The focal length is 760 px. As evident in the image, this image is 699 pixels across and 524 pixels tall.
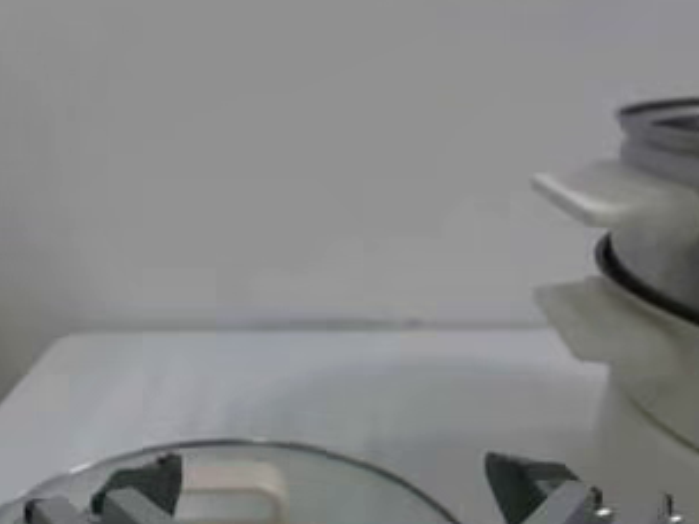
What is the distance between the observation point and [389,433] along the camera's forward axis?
0.520 m

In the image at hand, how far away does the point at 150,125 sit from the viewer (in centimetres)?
65.2

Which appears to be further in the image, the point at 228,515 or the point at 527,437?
the point at 527,437

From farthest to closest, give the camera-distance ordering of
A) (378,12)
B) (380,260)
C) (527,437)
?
(380,260)
(378,12)
(527,437)

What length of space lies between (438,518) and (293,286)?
0.322 m

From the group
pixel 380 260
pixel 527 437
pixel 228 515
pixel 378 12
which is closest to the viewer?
pixel 228 515

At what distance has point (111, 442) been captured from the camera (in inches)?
19.81

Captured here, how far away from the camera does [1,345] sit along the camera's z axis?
0.704 metres

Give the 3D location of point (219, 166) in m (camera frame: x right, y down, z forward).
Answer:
(-0.115, -0.084, 0.664)

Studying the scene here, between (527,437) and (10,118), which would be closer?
(527,437)

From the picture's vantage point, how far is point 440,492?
45.4cm

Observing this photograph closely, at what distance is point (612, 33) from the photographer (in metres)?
0.643

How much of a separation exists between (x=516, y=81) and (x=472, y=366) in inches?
9.50

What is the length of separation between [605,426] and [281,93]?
1.309 ft

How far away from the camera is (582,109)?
2.165ft

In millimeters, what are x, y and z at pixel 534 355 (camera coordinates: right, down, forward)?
(154, 78, 644)

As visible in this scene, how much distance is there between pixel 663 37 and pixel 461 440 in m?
0.380

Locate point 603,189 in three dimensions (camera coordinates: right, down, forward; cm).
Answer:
(10.4, -2.9, 31.8)

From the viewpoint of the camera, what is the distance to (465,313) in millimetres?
707

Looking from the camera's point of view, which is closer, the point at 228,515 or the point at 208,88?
the point at 228,515

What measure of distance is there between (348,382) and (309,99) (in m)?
0.242

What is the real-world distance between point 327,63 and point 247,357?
0.843 ft

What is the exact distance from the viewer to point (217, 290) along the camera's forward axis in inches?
27.37
